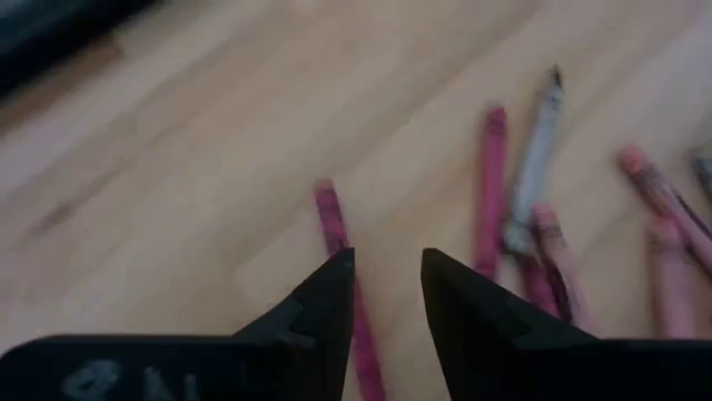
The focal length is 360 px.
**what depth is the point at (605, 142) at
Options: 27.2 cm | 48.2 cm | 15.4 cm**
15.4 cm

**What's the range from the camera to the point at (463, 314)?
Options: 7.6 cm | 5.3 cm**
7.6 cm

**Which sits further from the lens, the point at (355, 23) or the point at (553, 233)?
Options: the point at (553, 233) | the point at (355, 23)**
the point at (355, 23)

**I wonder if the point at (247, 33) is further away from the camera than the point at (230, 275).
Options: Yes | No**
Yes

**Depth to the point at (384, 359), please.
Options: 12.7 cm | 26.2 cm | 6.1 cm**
12.7 cm

